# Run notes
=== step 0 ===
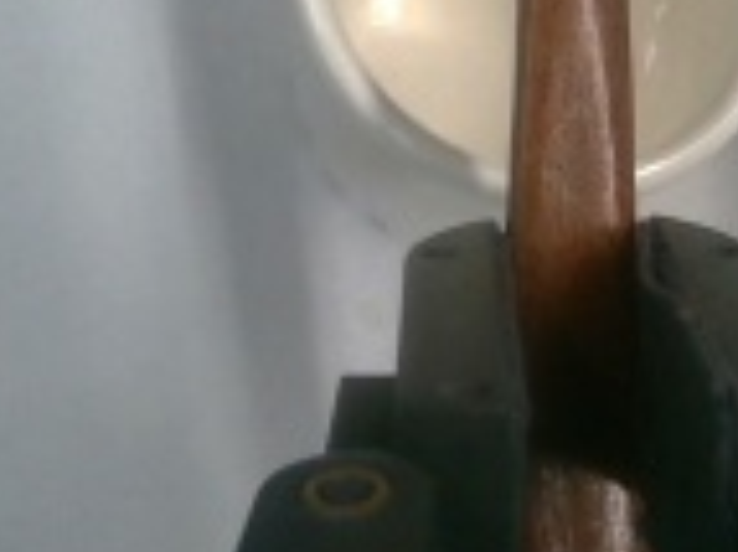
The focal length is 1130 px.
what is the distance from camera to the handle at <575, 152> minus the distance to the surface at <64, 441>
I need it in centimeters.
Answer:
-10.1
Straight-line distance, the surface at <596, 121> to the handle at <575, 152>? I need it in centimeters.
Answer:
0.3
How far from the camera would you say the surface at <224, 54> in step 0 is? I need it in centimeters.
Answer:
20.2
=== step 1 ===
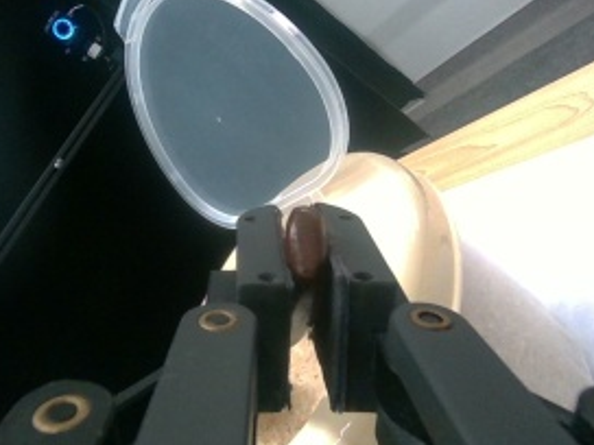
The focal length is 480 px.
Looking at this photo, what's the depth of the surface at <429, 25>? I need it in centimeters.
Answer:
180.0
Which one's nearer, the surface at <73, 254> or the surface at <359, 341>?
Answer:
surface at <359, 341>
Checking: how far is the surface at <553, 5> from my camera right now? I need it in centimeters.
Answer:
165.6
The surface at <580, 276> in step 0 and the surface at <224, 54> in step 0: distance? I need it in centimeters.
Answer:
12.2
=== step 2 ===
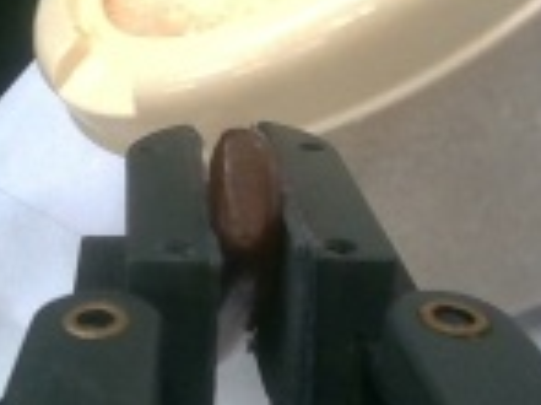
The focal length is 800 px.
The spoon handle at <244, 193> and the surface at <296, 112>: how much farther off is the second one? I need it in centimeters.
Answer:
8.6
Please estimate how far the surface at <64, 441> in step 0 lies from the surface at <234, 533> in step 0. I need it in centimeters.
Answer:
3.3
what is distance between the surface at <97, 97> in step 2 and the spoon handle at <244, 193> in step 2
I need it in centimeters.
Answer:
12.5
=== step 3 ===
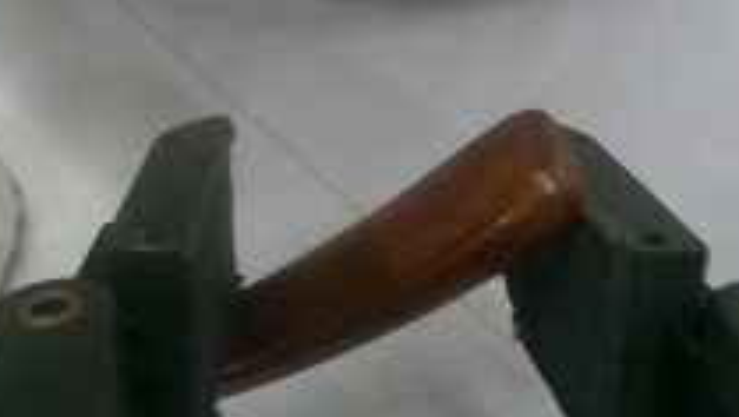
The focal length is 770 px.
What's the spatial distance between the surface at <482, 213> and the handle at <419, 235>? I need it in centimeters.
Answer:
0.8
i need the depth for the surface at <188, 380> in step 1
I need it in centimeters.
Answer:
6.0
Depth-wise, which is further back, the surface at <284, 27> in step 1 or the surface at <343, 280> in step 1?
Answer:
surface at <284, 27> in step 1
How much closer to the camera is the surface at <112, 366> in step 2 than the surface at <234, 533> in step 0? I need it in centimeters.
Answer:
12.9
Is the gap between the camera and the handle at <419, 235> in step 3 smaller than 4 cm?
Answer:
nope
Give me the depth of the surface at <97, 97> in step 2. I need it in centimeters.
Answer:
20.7
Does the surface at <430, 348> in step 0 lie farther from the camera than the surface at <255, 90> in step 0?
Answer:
nope
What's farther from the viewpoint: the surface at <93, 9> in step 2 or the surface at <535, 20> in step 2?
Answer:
surface at <93, 9> in step 2
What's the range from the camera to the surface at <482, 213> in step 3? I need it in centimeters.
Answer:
8.5
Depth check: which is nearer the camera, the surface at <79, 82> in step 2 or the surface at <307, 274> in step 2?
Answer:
surface at <307, 274> in step 2
